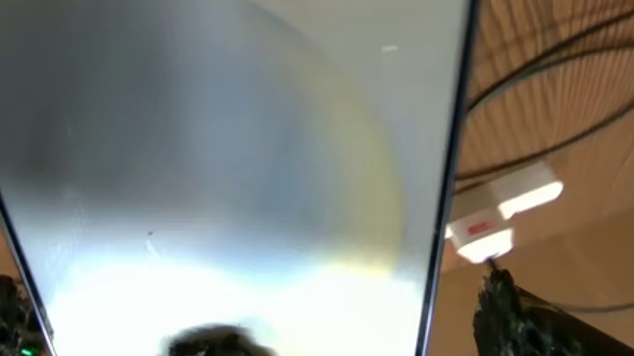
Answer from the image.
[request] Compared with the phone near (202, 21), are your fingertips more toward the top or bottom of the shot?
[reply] The fingertips are nearer the bottom of the shot than the phone near (202, 21).
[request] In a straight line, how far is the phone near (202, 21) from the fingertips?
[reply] About 0.058 meters from the phone near (202, 21).
